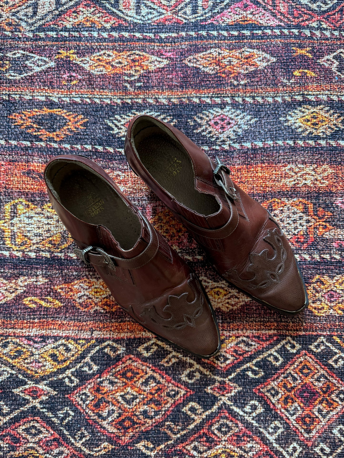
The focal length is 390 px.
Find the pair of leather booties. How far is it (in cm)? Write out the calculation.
Pixel: (152, 256)
Edge pixels: (53, 157), (296, 313)
Size in the image = √((296 - 53)² + (313 - 157)²) = 289 px
Actual size ≈ 31.5 cm
Depth = focal length · actual size / size in the image = 390 · 31.5 / 289 = 42.5 cm
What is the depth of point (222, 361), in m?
0.449
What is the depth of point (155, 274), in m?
0.410
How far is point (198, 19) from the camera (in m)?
0.506
